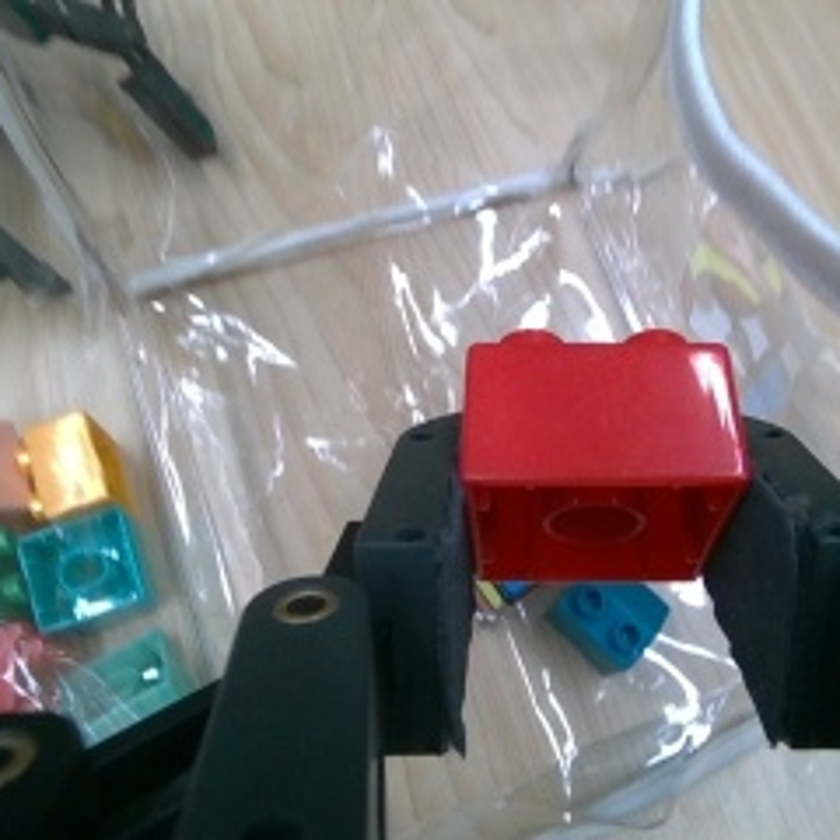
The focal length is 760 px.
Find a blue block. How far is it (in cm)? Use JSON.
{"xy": [82, 565], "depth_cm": 23.6}
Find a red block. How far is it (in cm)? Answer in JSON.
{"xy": [603, 428], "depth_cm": 8.7}
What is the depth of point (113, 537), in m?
0.242
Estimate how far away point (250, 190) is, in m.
0.316
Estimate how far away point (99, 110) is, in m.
0.317
